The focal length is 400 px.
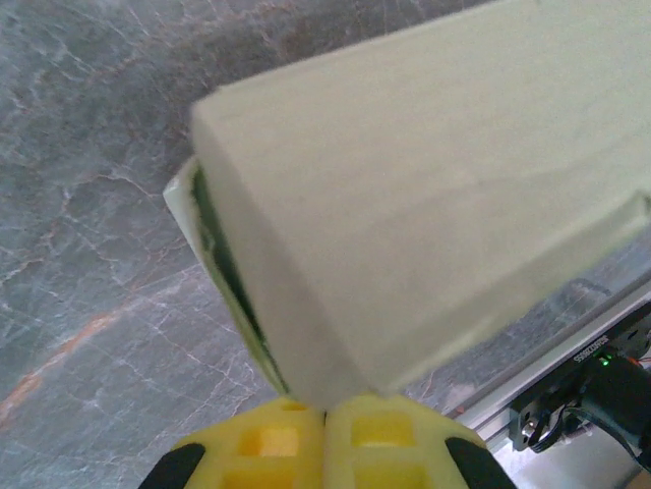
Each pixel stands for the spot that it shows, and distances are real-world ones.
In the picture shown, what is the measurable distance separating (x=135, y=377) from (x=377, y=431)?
0.130 meters

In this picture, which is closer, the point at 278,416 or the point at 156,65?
the point at 278,416

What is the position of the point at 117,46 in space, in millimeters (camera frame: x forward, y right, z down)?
(119, -61, -60)

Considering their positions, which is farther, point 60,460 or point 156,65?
point 60,460

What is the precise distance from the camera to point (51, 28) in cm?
11.1

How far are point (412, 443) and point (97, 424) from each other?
152 millimetres

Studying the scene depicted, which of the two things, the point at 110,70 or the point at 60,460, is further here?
the point at 60,460

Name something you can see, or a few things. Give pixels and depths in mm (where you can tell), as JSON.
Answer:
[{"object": "rail", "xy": [570, 337], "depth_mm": 349}, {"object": "box", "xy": [427, 204]}]

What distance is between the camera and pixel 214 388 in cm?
18.7

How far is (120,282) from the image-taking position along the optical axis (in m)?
0.148

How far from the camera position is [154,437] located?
181mm

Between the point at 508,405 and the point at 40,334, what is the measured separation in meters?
0.347

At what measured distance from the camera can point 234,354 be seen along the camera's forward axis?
0.184 meters

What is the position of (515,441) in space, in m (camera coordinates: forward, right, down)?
(0.370, 0.182, 0.183)

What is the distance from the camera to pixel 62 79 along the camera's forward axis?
0.116 meters

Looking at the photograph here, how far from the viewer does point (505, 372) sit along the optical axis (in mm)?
313

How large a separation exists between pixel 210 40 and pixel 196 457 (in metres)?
0.123

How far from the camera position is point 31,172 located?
0.122 meters
